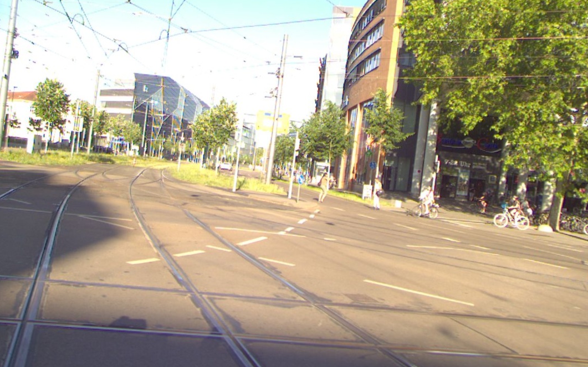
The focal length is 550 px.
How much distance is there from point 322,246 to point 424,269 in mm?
2168

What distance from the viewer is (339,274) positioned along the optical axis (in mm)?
8233

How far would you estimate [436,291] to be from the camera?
8.08 m

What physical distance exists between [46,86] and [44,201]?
32546mm

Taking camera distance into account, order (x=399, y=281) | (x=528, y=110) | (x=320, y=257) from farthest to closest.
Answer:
(x=528, y=110) → (x=320, y=257) → (x=399, y=281)

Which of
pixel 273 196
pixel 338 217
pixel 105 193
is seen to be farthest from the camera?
pixel 273 196

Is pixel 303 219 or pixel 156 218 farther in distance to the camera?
pixel 303 219

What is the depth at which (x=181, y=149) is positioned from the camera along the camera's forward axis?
46.9 m

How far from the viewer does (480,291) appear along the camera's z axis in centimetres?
870

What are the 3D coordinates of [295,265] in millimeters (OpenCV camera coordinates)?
(-5, 1212, 8412)

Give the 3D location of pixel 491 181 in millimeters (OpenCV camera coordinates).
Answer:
(19615, -187, 57369)

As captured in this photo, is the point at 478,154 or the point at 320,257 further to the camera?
the point at 478,154

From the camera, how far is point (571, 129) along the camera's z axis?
33.5 metres

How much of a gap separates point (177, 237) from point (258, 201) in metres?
13.2

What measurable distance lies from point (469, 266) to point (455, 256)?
1681mm

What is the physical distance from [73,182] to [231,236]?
1103 cm

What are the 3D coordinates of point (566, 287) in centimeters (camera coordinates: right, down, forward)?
(492, 181, 1060)

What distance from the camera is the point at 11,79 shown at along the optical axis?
31.5 meters

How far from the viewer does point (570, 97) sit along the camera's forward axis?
103 ft

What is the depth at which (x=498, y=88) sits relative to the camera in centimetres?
3398

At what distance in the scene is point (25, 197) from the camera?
12679 millimetres

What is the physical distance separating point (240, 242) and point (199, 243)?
1.08 meters

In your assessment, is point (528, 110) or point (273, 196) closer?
point (273, 196)
